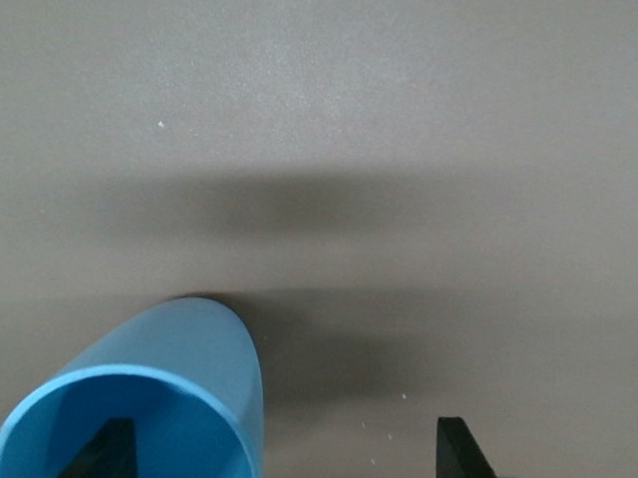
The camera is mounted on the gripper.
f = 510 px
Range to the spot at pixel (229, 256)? 247 mm
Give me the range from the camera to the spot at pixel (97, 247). 243 mm
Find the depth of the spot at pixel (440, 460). 145 mm
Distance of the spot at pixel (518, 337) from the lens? 263 mm
